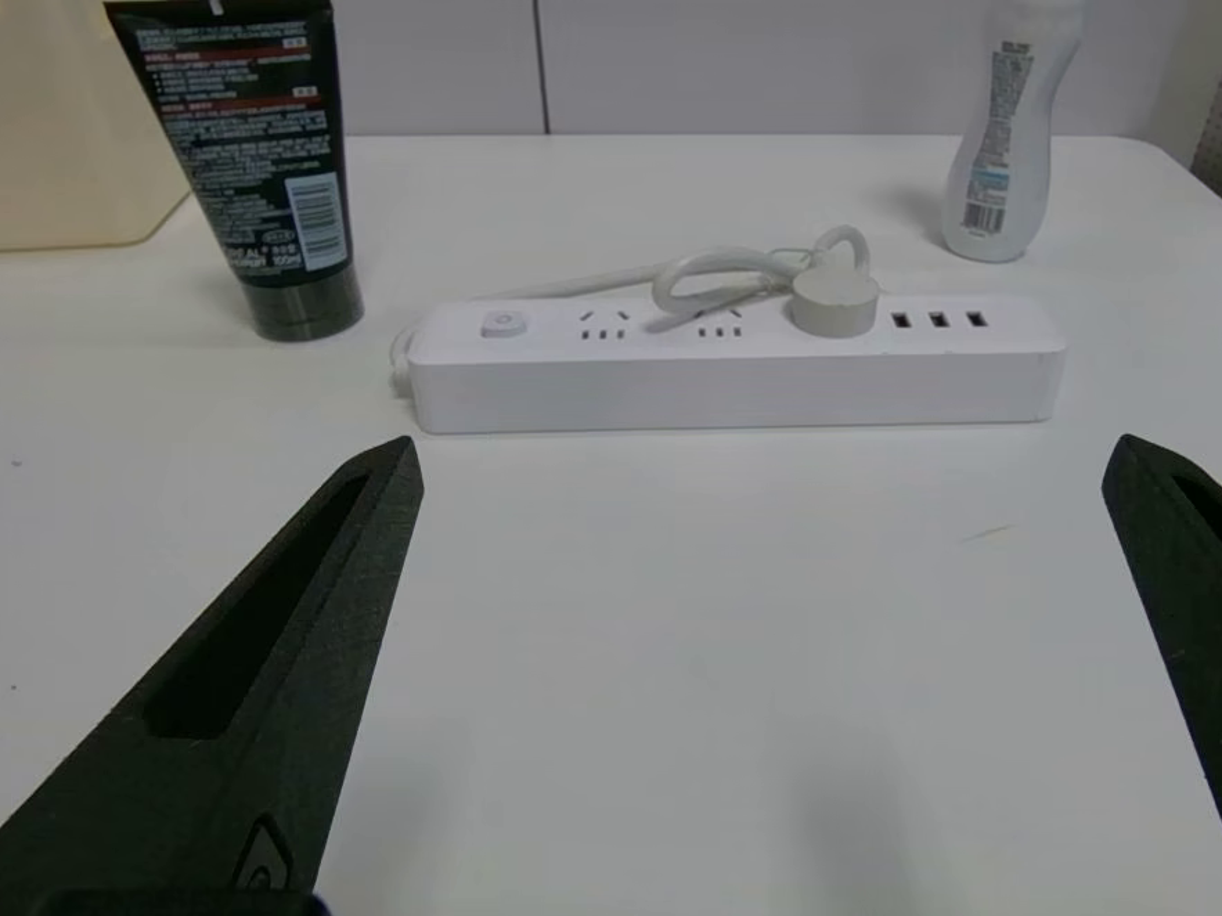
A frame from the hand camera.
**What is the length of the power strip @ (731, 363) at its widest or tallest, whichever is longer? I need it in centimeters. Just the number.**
23.9

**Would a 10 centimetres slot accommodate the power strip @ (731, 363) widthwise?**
Yes

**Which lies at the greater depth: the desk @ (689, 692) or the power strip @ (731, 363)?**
power strip

